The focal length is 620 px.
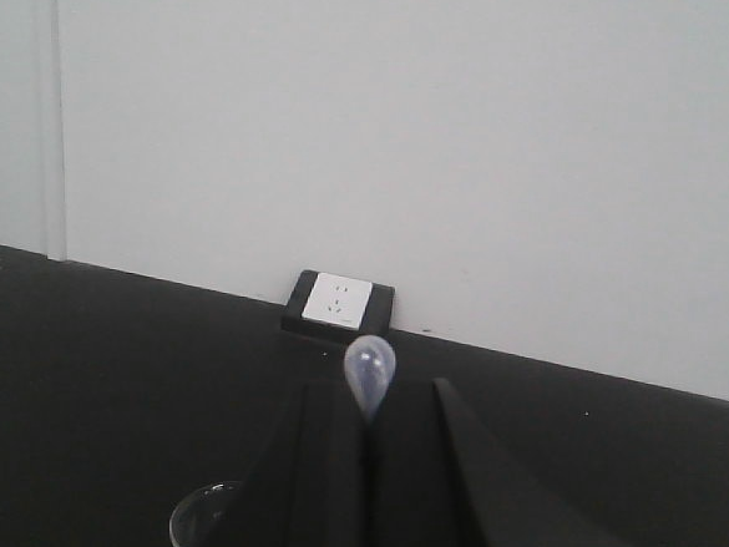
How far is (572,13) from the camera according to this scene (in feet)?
2.455

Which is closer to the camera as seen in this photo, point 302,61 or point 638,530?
point 638,530

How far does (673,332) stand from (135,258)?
0.814 meters

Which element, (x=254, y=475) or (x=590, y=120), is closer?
(x=254, y=475)

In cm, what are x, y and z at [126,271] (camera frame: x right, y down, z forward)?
(-39.0, -0.4, 101.4)

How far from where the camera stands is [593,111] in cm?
77.7

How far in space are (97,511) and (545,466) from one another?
0.433 metres

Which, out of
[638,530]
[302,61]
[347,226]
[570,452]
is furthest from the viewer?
[347,226]

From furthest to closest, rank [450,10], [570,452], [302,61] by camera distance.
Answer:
[302,61] > [450,10] > [570,452]

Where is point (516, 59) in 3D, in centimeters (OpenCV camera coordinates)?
(19.3, -27.3, 77.9)

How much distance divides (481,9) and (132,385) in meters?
0.618

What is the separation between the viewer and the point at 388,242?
895 millimetres

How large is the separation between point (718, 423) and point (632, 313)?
169 millimetres

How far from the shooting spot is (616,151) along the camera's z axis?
0.785 meters

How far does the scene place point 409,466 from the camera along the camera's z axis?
0.090 metres

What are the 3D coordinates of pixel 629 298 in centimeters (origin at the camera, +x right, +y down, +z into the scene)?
(36.1, 3.4, 84.0)

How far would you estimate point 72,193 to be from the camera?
0.992 metres

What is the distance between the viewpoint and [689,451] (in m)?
0.718

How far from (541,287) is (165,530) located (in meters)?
0.574

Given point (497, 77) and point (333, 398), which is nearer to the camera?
point (333, 398)

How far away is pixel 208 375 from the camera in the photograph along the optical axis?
74.0 cm

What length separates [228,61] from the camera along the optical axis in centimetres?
86.7

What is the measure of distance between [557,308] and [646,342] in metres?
0.126
